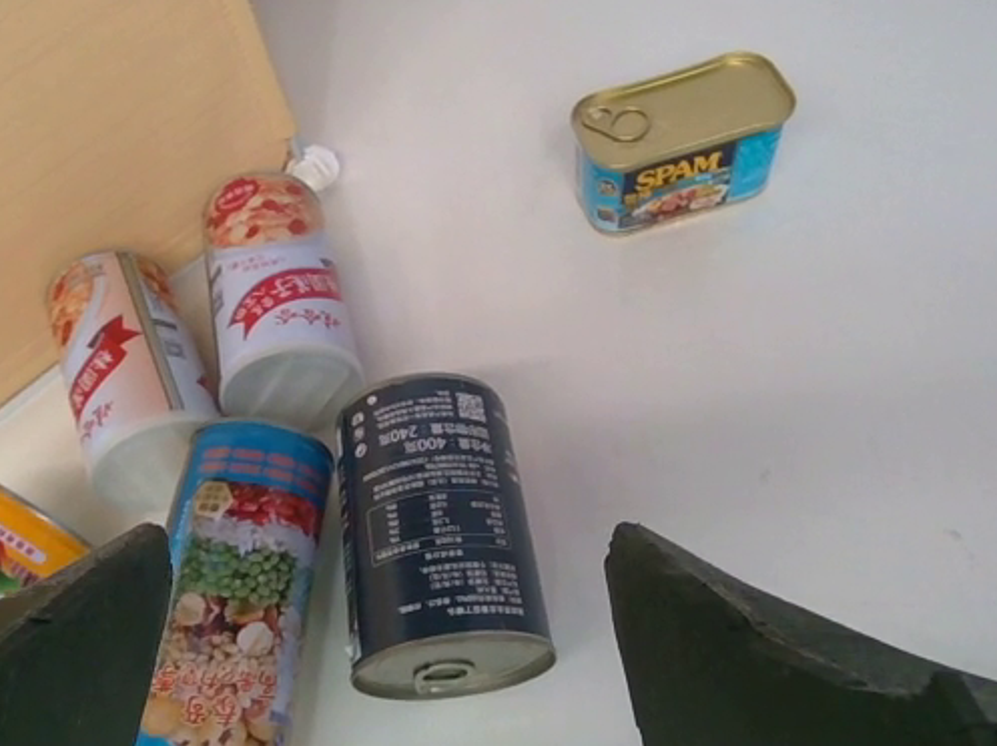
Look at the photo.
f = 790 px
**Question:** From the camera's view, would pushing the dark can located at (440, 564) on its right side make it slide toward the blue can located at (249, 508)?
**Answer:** yes

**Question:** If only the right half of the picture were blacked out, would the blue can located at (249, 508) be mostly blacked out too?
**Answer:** no

